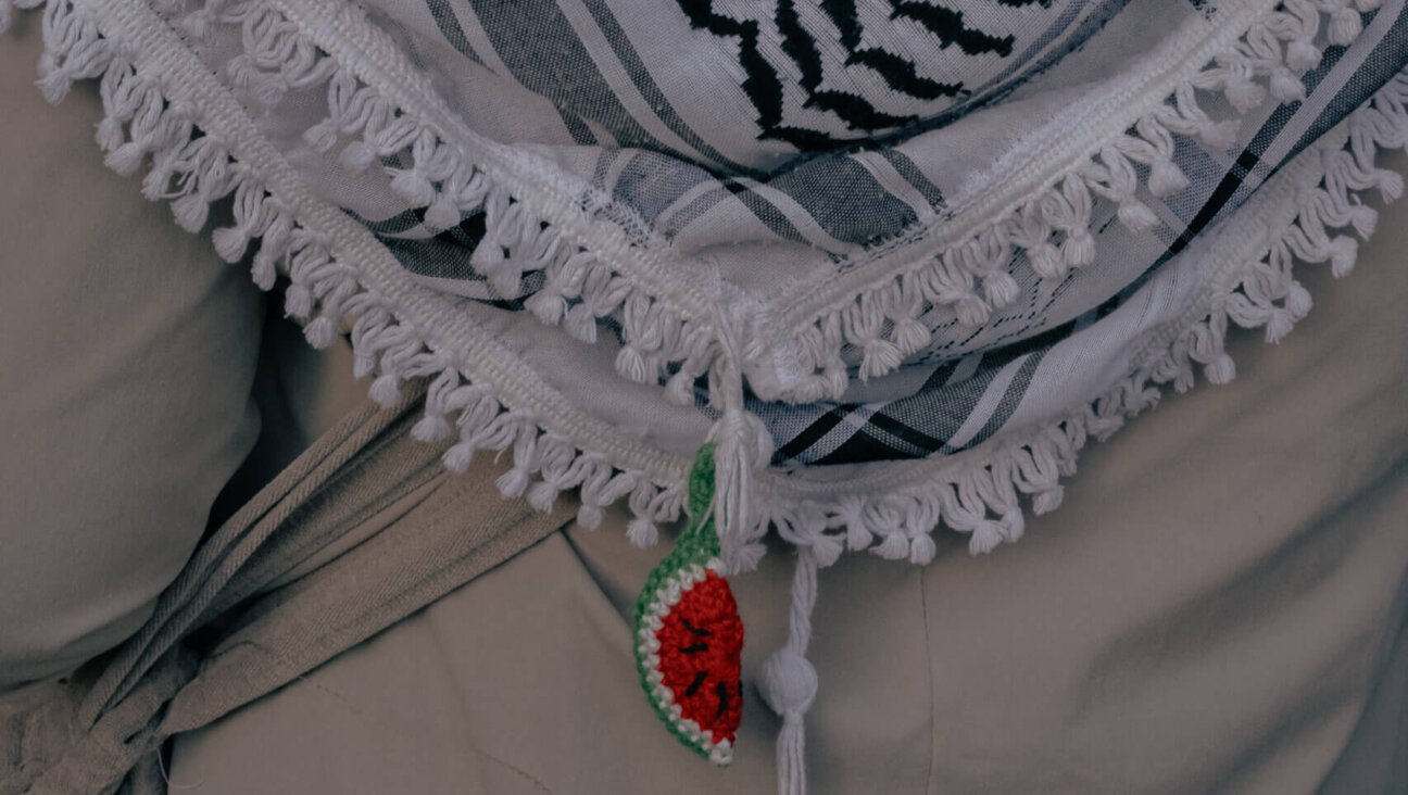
Need depth of the spot at pixel (674, 434) from the camera. [meters] Answer in JSON.
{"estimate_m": 0.520}
What's the range from the camera to the hanging cord at (737, 451)? [meters] Answer in JSON.
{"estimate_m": 0.488}
Checking: how far is the white yarn tassel at (793, 677) from my camera right now? [meters] Answer in JSON.
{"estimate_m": 0.523}
At what distance from the camera does the spot at pixel (424, 564) appear? [meters] Answer in JSON.
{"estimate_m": 0.546}
Work out how far the spot at pixel (424, 564) is from the hanging cord at (737, 451). [meters] Answer in JSON.
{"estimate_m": 0.122}
